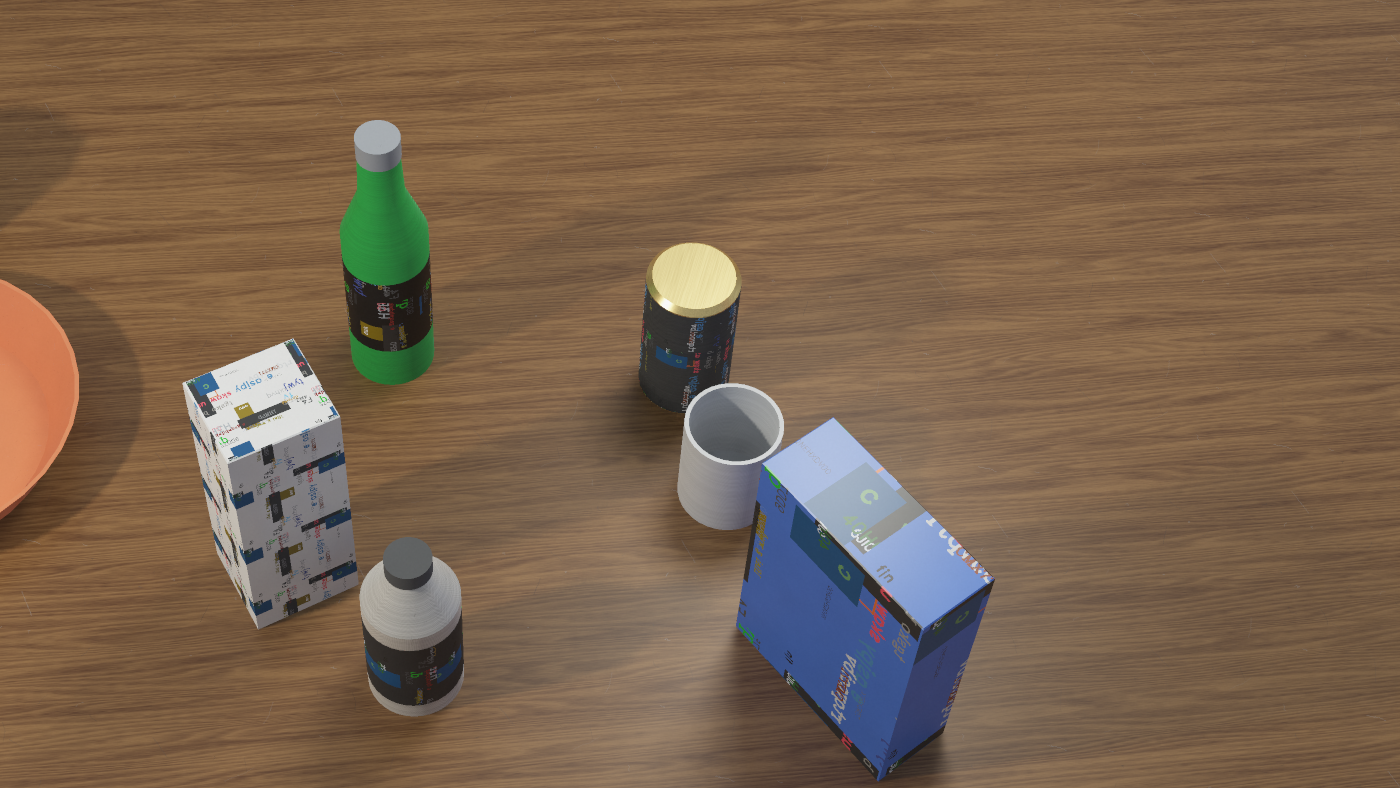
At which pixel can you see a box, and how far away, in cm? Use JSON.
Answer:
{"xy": [274, 481], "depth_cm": 136.0}

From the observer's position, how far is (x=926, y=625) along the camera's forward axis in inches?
50.66

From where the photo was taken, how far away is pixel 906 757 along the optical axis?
145.0 centimetres

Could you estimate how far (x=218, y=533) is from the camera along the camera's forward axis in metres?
1.469

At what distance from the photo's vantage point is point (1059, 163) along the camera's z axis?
5.827 feet

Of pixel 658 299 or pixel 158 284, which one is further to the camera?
pixel 158 284

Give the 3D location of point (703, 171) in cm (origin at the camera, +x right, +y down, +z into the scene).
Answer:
(0.3, -17.5, 174.5)

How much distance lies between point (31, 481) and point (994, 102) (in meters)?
0.816

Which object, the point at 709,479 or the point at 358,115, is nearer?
the point at 709,479

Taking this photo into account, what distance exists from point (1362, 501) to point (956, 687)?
38.2cm

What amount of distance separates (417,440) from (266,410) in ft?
0.798

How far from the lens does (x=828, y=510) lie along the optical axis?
1329 mm

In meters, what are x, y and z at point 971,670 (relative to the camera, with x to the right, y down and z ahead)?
(0.183, 0.187, 1.499)

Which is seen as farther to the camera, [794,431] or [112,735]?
[794,431]

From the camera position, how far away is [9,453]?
1.544 m

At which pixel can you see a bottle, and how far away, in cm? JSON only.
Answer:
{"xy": [412, 629], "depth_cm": 136.7}

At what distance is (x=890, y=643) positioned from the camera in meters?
1.329

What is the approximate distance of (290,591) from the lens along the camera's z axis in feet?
4.807

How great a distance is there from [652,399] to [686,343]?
0.272ft
